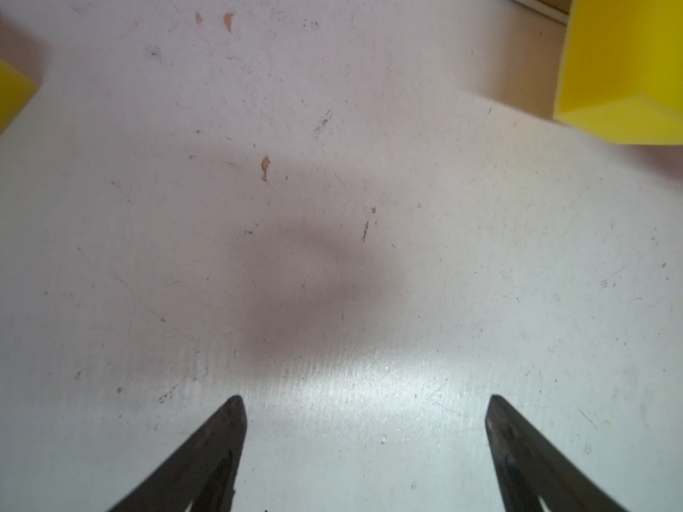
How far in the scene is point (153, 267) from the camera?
5.29 inches

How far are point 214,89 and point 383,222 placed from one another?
0.098 metres

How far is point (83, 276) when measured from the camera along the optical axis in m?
0.130

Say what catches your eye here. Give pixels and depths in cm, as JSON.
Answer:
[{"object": "tabletop", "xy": [352, 177], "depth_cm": 14.6}]

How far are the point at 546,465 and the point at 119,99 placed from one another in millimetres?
190

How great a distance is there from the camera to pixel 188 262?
136 mm

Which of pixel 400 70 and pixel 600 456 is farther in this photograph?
pixel 600 456

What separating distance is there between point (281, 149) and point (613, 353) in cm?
23.9

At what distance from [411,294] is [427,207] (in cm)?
4.5

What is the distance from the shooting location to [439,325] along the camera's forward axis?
156mm

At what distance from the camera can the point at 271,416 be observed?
5.67 inches

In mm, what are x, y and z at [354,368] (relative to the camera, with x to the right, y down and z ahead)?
(8, 55, 150)

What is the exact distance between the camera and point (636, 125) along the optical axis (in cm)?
11.1

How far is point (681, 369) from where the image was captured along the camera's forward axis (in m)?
0.187

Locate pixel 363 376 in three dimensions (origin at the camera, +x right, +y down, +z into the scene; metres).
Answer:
(0.012, 0.059, 0.151)

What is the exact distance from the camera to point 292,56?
0.140 meters

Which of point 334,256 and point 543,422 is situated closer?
point 334,256

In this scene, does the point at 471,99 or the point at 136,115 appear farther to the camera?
the point at 471,99
